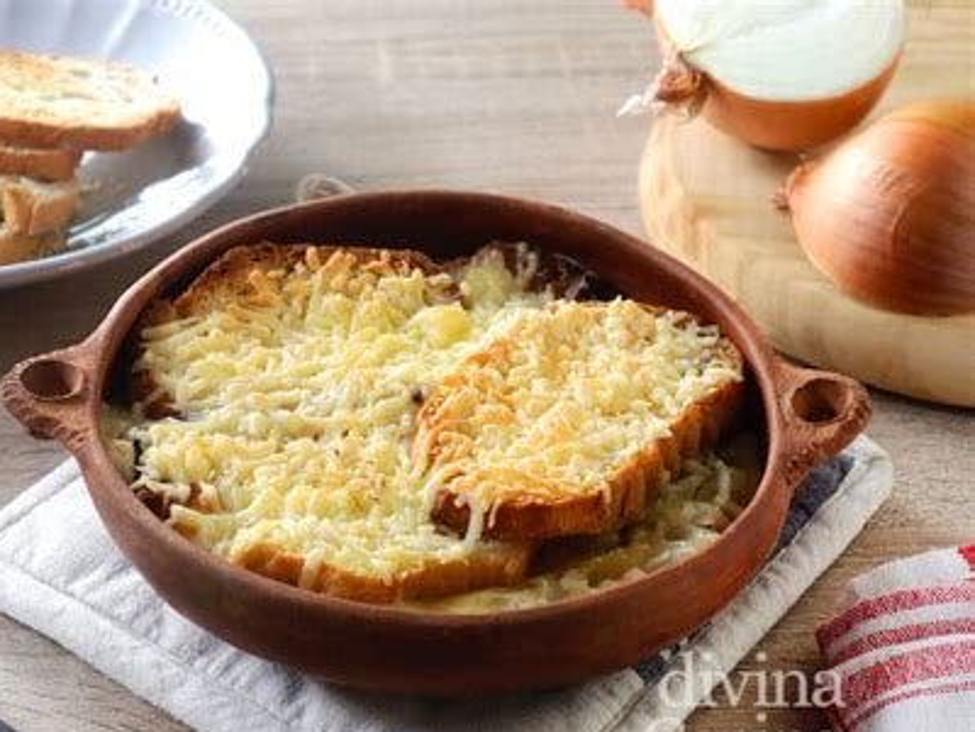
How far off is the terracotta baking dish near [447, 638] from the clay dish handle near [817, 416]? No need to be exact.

approximately 5 in

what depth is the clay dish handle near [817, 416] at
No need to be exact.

approximately 28 in

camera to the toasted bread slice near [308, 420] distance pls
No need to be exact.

approximately 28 in

